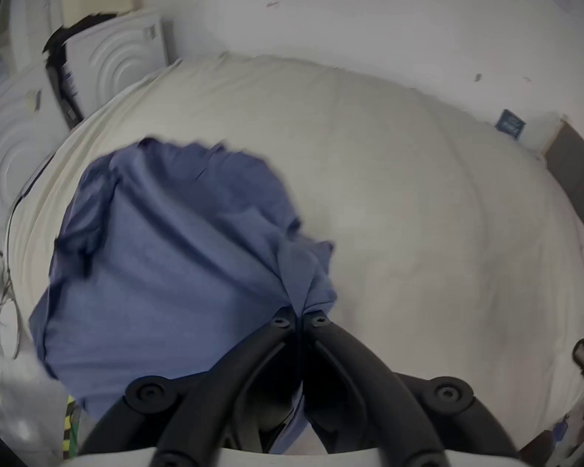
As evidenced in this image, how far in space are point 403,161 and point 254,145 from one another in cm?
27.0

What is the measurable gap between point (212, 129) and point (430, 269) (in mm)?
442

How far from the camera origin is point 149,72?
66.0 cm

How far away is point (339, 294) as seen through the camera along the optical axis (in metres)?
0.211

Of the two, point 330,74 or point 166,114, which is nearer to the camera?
point 166,114

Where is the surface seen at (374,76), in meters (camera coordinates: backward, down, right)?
(-0.694, -0.682, 0.361)

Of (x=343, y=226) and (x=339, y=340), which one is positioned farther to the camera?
(x=343, y=226)

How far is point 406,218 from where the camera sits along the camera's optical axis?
0.869ft

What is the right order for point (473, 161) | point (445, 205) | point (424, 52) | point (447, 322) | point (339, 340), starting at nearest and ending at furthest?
point (339, 340) < point (447, 322) < point (445, 205) < point (473, 161) < point (424, 52)

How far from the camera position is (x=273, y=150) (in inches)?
12.89

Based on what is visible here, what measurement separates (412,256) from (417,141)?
0.990 ft

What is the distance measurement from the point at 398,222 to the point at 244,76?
676 millimetres

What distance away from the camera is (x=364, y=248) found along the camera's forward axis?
239mm

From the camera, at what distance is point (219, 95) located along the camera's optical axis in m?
0.462

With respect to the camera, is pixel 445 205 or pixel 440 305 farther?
pixel 445 205

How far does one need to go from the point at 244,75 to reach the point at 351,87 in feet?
1.201

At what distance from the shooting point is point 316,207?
26.8 centimetres

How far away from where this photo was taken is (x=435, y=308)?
0.200m

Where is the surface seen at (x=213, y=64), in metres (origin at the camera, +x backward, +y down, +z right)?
(-0.686, -0.745, -0.357)

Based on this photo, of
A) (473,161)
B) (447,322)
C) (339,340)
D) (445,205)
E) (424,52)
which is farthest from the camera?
(424,52)

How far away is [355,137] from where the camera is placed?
0.363 meters

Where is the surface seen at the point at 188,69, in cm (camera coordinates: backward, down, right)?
(-66.1, -71.6, -46.6)

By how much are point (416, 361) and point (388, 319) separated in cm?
6.0
